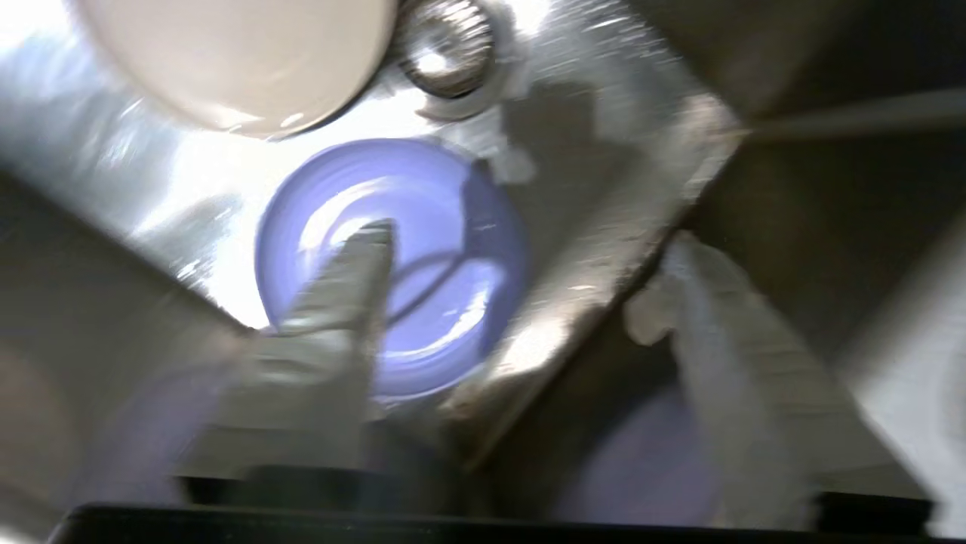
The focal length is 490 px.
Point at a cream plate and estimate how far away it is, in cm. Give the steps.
Location: (242, 53)
Edges: (112, 69), (376, 69)
Apparent size = 376 - 112 = 264 px
Actual size ≈ 17.1 cm
Depth = focal length × actual size / apparent size = 490 × 17.1 / 264 = 31.7 cm
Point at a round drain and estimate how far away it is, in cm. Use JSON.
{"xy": [446, 44], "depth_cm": 37.1}
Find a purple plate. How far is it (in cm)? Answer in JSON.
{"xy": [428, 237], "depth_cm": 37.2}
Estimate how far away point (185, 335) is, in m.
0.350
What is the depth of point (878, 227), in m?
0.242
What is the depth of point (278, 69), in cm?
33.3
